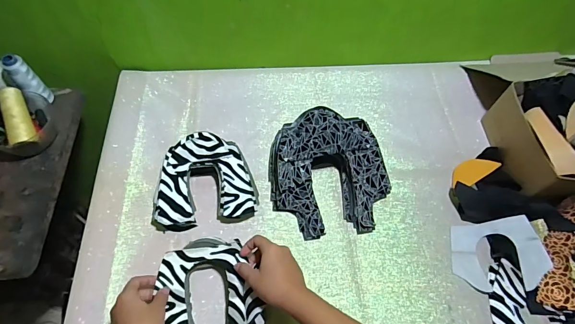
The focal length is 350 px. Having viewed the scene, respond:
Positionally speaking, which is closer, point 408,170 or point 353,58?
point 408,170

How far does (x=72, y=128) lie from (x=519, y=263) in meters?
0.838

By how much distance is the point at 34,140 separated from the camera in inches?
24.32

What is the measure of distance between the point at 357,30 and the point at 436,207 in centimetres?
38.0

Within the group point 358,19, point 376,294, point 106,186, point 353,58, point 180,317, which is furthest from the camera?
point 353,58

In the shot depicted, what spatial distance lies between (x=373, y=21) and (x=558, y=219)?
48.4 cm

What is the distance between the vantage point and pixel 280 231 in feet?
1.943

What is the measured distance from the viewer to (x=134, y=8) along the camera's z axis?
64.8 centimetres

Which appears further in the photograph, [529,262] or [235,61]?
[235,61]

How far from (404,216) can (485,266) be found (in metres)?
0.146

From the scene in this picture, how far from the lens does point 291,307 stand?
1.406 feet

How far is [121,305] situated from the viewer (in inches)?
17.12

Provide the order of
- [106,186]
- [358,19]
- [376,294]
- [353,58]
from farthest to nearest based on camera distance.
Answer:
[353,58] → [358,19] → [106,186] → [376,294]

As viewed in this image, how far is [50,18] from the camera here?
0.639m

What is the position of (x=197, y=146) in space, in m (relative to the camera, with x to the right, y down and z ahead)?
(-0.152, -0.026, 0.597)

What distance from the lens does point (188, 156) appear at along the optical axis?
1.940 ft

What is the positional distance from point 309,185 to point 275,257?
6.73 inches

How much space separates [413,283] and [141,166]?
1.665ft

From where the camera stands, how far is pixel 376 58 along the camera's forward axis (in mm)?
779

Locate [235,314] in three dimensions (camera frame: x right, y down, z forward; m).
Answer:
(-0.073, 0.215, 0.497)

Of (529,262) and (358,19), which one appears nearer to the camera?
(529,262)

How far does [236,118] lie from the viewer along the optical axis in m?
0.713

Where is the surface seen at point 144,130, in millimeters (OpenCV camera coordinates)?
(-276, -61, 678)
